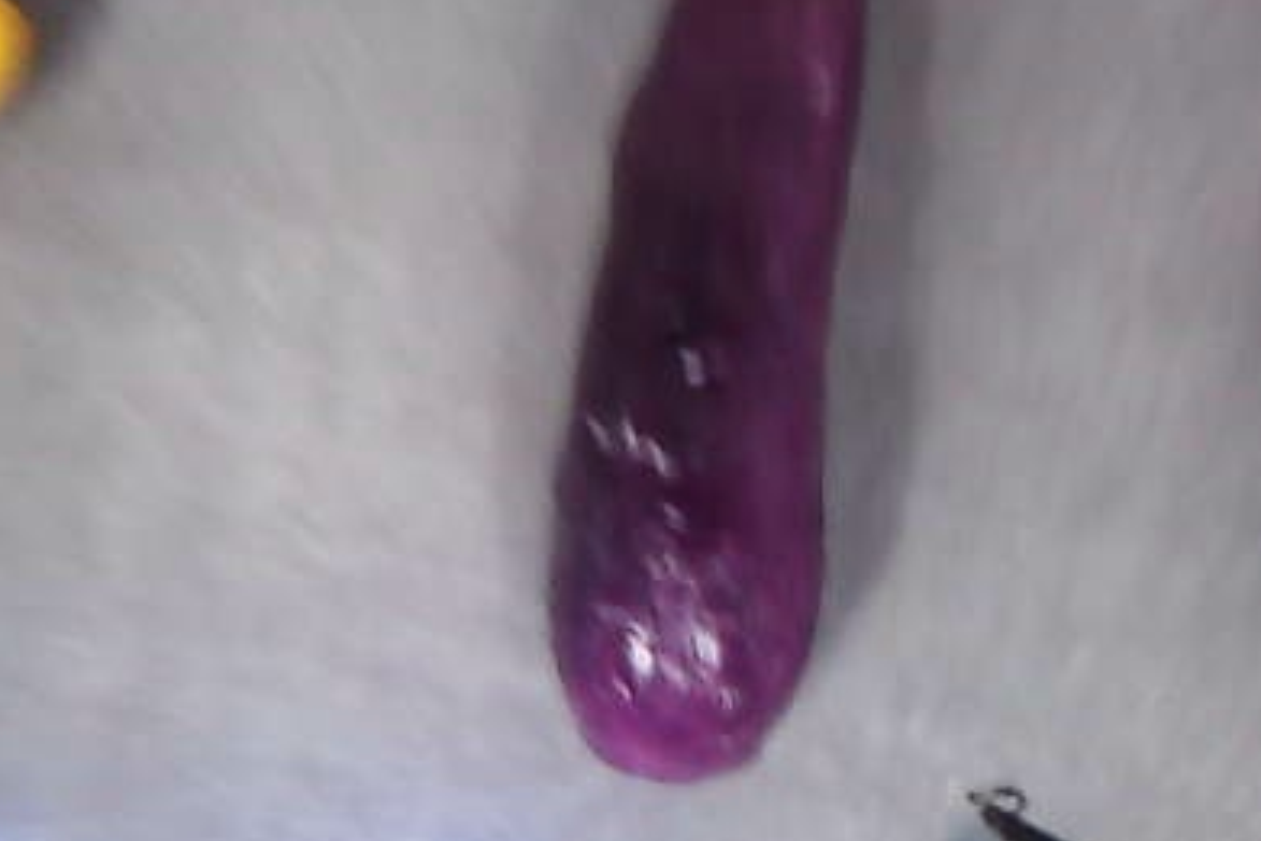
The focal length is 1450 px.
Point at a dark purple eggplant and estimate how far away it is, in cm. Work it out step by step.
Pixel: (685, 488)
Opposite edges: (602, 271), (830, 293)
Span in pixels = √((830 - 602)² + (293 - 271)²) = 229 px
True span ≈ 3.2 cm
Depth = focal length × true span / span in pixels = 1450 × 3.2 / 229 = 20.3 cm
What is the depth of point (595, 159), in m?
0.236
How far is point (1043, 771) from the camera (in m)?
0.229
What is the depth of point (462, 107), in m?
0.240
